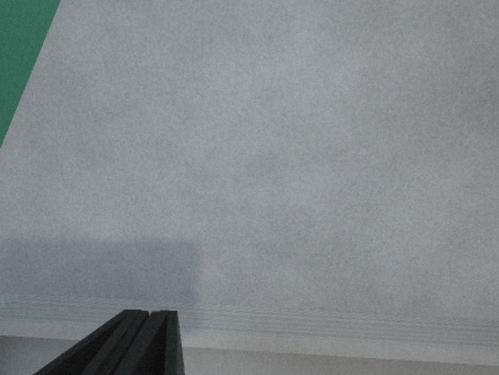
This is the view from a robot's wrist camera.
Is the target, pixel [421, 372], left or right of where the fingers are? right
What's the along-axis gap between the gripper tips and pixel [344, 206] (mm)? 40 mm
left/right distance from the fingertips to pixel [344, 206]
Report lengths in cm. 4.3 cm to the right
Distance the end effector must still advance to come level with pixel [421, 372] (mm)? 36 mm
